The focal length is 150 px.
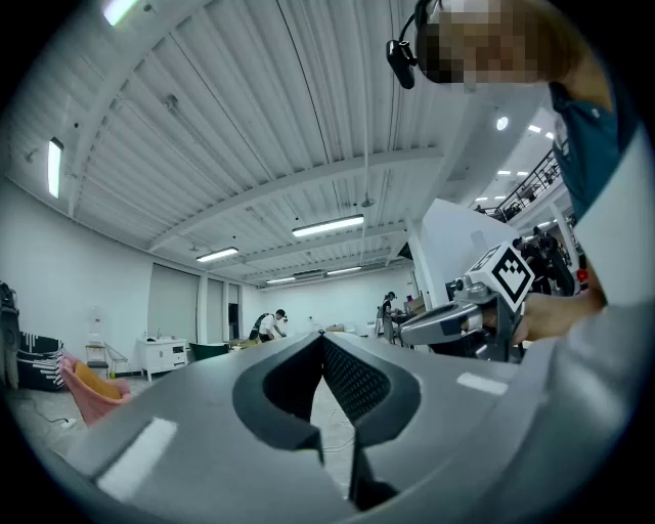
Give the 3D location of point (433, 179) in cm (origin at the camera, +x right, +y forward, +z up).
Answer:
(154.6, 180.6, 117.3)

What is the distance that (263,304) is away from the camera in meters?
5.710

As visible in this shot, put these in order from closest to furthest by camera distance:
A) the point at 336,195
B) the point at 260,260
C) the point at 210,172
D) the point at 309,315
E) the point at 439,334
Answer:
the point at 439,334 < the point at 210,172 < the point at 336,195 < the point at 260,260 < the point at 309,315

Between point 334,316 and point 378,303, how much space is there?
66.82 inches

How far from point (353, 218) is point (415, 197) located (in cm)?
128.7

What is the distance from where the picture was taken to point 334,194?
88.77 inches

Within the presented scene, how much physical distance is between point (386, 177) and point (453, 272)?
10.426 feet

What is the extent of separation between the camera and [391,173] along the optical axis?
193.5cm

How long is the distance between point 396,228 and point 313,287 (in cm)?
369.5

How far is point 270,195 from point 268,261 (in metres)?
2.891

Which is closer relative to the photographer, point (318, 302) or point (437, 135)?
point (437, 135)

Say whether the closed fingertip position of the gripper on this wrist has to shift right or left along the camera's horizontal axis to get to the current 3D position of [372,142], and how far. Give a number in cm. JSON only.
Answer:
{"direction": "right", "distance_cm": 51.9}

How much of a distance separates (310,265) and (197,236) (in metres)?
3.294

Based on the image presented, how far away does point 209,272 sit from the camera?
430.8 cm

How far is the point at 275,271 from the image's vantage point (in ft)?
16.860

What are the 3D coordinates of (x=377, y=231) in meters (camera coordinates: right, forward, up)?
(1.180, 3.420, 0.674)

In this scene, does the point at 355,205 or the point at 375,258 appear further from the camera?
the point at 375,258

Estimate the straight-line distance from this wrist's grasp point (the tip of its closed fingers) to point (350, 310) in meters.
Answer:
5.738

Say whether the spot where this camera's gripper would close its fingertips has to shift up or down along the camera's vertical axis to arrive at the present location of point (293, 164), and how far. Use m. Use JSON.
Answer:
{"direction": "up", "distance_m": 1.201}

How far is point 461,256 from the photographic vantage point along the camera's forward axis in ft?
11.039

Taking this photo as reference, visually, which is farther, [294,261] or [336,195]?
[294,261]

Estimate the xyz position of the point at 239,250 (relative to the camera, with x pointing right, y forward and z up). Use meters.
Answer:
(-2.134, 3.554, 0.269)

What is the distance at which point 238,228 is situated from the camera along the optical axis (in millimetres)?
2696

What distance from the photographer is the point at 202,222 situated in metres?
1.976

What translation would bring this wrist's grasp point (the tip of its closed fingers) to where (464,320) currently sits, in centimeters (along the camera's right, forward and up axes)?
(15.6, 3.0, -1.8)

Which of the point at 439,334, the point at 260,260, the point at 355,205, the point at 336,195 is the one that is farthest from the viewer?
the point at 260,260

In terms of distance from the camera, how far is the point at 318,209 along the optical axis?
2.539 meters
